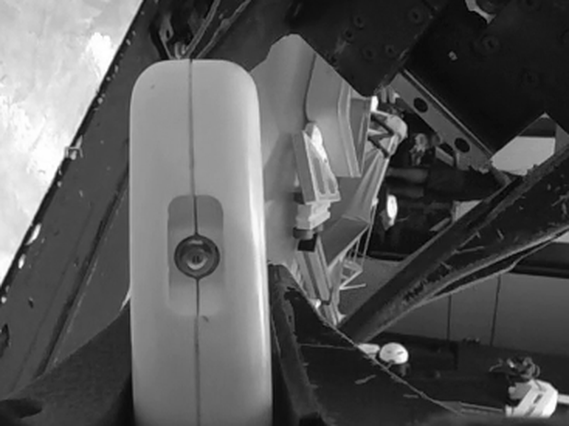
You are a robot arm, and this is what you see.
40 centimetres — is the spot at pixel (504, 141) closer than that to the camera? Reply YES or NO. YES.
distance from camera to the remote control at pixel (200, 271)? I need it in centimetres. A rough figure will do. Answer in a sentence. The remote control at pixel (200, 271) sits about 8 centimetres away.
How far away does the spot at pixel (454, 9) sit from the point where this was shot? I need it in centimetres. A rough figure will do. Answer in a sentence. That's 21 centimetres.
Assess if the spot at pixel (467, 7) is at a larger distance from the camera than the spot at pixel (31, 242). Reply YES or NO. NO.
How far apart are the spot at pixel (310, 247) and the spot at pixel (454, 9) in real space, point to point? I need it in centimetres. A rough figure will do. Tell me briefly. Just about 74 centimetres.
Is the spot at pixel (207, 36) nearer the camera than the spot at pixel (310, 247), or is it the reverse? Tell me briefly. The spot at pixel (207, 36), by the look of it.
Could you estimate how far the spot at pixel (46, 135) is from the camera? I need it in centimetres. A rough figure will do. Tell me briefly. Roughly 38 centimetres.
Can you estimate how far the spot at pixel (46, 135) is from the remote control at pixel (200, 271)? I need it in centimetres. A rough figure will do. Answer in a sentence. That's roughly 33 centimetres.
